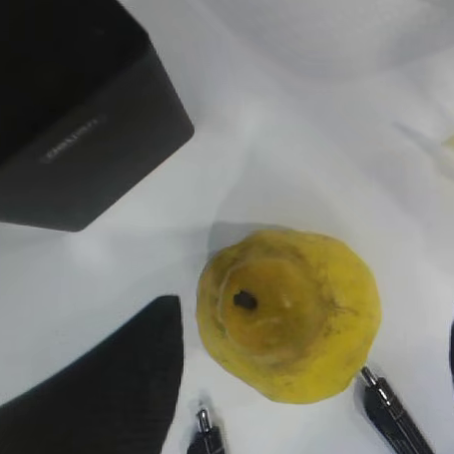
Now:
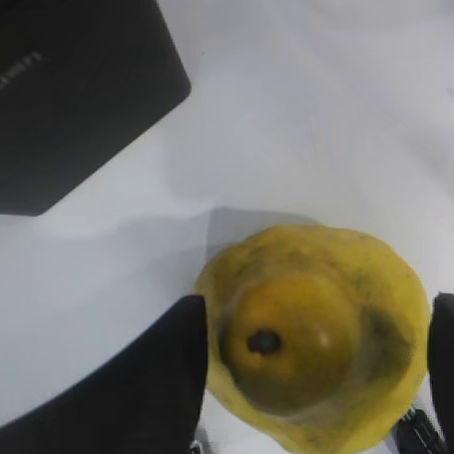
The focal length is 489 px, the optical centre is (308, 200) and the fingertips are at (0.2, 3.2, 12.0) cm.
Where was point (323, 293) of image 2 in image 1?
[288, 271]
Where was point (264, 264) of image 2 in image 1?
[248, 256]
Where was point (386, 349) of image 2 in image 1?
[337, 314]
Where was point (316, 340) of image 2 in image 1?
[282, 303]
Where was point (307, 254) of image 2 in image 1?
[280, 249]
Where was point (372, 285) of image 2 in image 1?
[328, 270]
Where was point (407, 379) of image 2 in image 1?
[355, 338]
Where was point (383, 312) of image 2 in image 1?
[335, 288]
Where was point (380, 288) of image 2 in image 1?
[334, 272]
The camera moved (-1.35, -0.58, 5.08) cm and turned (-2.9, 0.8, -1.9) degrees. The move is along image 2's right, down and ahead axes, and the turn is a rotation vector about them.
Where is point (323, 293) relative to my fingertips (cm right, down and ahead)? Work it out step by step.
Match in image 1: (288, 271)
Lens distortion: small
Corrected for the turn = (288, 271) rotated by (2.9, -0.8, 1.9) degrees = (279, 245)
Shift in y = 245 - 293 = -48 px
Pixels from centre = 245 - 200 = 45 px
Depth = (focal length · move down - pixels from centre · move ahead) / shift = (489 · (-0.58) - 45 · 5.08) / (-48) = (-283.62 - 228.6) / (-48) = -512.22 / (-48) = 10.7 cm
Right of the camera = (x - centre x) · depth / focal length = (323 - 308) · 10.7 / 489 = 0.3 cm
Down from the camera = (y - centre y) · depth / focal length = (293 - 200) · 10.7 / 489 = 2.0 cm
Offset = (right, down, depth) - fingertips = (0.3, 2.0, 10.7) - (0.2, 3.2, 12.0) = (0.1, -1.2, -1.3) cm
Between the fingers? maybe
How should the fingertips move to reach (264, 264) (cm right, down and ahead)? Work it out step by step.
Match in image 1: (248, 256)
Lens distortion: small
Corrected for the turn = (248, 256) rotated by (2.9, -0.8, 1.9) degrees = (240, 229)
Shift in y = 229 - 264 = -35 px
Pixels from centre = 229 - 200 = 29 px
Depth = (focal length · move down - pixels from centre · move ahead) / shift = (489 · (-0.58) - 29 · 5.08) / (-35) = (-283.62 - 147.32) / (-35) = -430.94 / (-35) = 12.3 cm
Right of the camera = (x - centre x) · depth / focal length = (264 - 308) · 12.3 / 489 = -1.1 cm
Down from the camera = (y - centre y) · depth / focal length = (264 - 200) · 12.3 / 489 = 1.6 cm
Offset = (right, down, depth) - fingertips = (-1.1, 1.6, 12.3) - (0.2, 3.2, 12.0) = (-1.3, -1.6, 0.3) cm
Between the fingers? maybe
